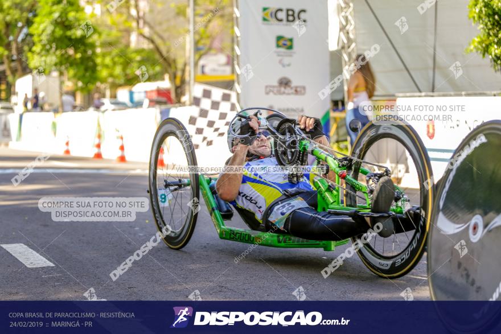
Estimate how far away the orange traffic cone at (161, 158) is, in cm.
662.1
